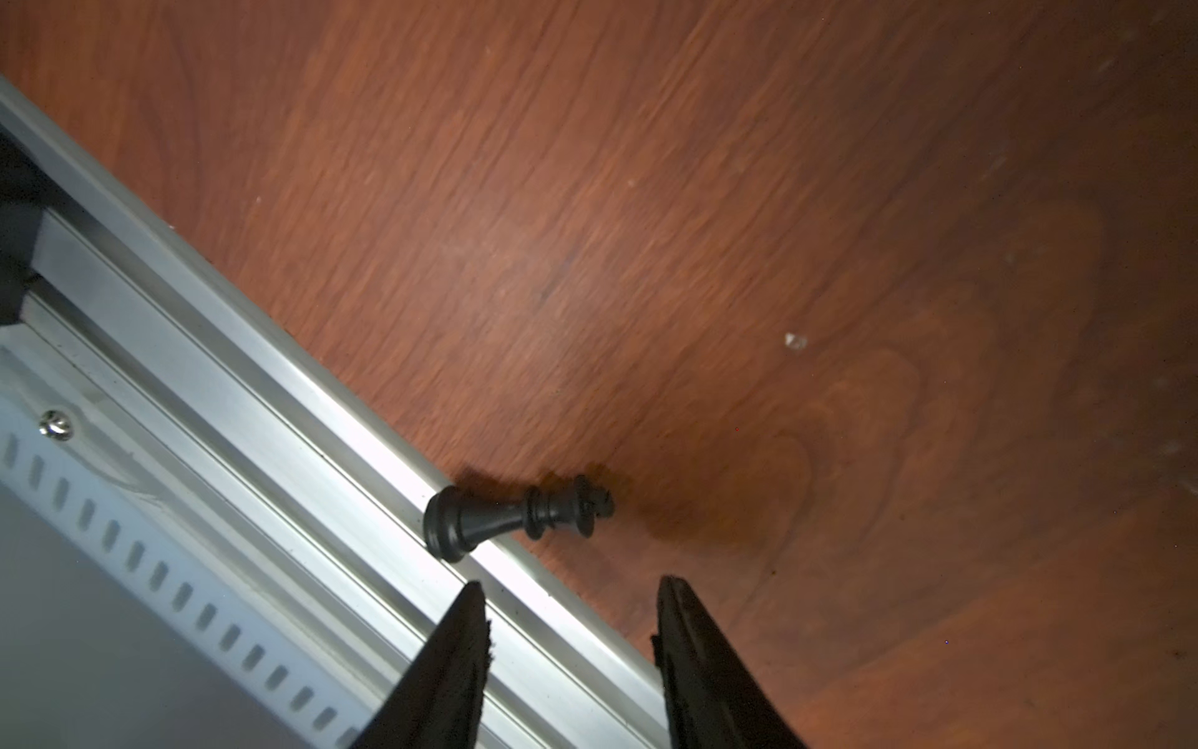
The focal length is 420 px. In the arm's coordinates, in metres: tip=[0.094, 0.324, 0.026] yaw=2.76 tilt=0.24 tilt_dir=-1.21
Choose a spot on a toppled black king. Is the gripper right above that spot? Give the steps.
Toppled black king: at (513, 515)
Where the gripper would land: (598, 547)
Gap right in the picture ~ -0.022 m
Gap up in the picture ~ 0.011 m
Picture right, in the arm's axes = (cos(yaw), sin(yaw)) = (cos(2.76), sin(2.76)) = (-0.928, 0.372)
Picture up, in the arm's axes = (-sin(yaw), cos(yaw)) = (-0.372, -0.928)
Move = gap right * picture right + gap up * picture up = -0.022 * (-0.928, 0.372) + 0.011 * (-0.372, -0.928) = (0.016, -0.018) m
Goal = tip + move = (0.094, 0.324) + (0.016, -0.018) = (0.110, 0.306) m
Distance to move = sqrt(0.016**2 + (-0.018)**2) = 0.024 m
Lined up (within 0.02 m)? 0.024 >= 0.02, so no
